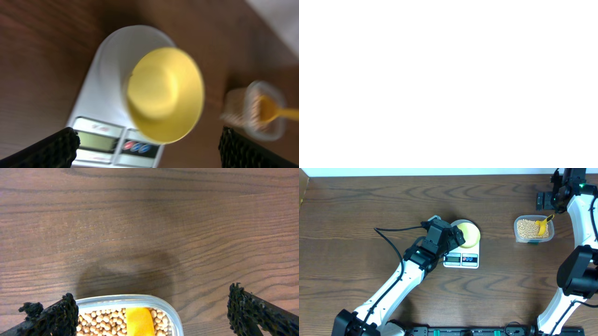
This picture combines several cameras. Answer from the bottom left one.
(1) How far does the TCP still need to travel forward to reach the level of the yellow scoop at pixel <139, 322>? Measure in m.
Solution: 0.048 meters
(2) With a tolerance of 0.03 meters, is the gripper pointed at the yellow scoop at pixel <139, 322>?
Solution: no
